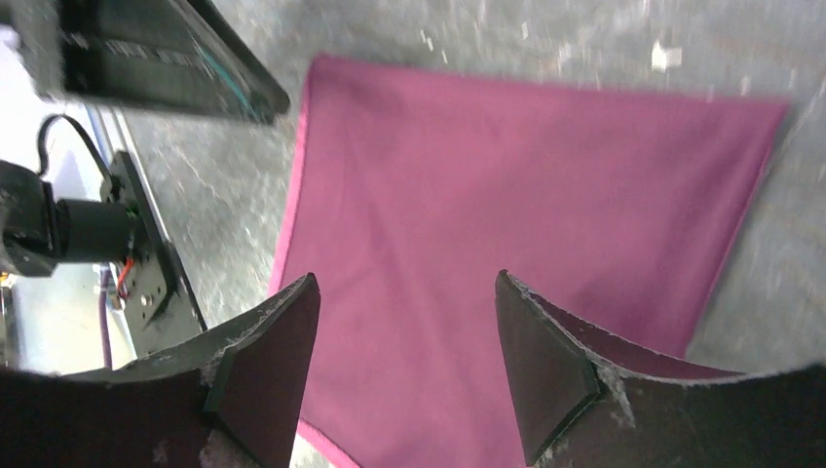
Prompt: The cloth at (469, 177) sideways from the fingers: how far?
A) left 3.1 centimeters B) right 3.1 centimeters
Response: B)

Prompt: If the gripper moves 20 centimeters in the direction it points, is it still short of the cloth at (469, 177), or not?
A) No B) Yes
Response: A)

